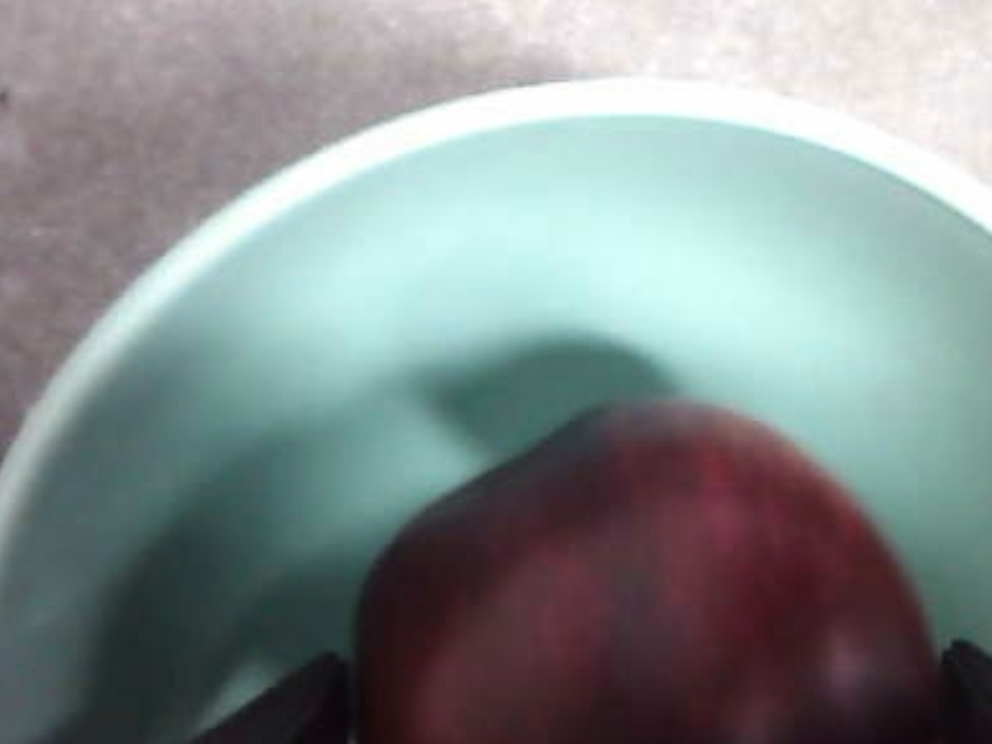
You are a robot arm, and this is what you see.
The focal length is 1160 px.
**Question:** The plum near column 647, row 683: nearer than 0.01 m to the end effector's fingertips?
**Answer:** No.

